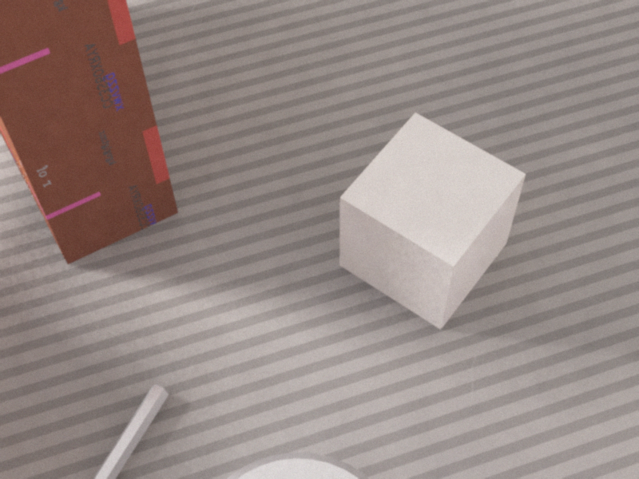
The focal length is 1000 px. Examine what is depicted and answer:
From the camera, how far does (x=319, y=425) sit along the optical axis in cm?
43.6

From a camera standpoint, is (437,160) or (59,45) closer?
(59,45)

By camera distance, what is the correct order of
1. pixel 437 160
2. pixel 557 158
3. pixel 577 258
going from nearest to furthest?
pixel 437 160 → pixel 577 258 → pixel 557 158

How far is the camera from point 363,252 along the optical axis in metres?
0.45

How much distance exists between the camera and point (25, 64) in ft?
1.21

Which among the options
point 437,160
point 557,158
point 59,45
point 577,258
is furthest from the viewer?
point 557,158

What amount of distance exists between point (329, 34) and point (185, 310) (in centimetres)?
18.6

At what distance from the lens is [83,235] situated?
18.43 inches

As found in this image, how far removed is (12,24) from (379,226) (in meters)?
0.17

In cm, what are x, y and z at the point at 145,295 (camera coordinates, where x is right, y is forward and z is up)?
(-8.2, 47.1, -2.7)

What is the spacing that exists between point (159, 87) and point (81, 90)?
14.5 cm

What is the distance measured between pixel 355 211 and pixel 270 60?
15.3cm

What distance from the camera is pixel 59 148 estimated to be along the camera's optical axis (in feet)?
1.36

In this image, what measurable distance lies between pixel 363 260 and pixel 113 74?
141 mm

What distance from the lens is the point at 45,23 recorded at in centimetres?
36.0

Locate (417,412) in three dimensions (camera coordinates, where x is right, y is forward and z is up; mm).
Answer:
(43, 439, -76)

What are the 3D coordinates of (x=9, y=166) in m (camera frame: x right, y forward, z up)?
(-0.159, 0.512, 0.038)

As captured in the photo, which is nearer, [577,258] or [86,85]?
[86,85]

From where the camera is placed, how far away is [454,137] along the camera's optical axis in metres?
0.45

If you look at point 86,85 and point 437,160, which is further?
point 437,160

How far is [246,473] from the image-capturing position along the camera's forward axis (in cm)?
38.9

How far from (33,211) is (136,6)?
0.475 feet

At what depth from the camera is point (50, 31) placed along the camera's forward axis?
1.195 feet
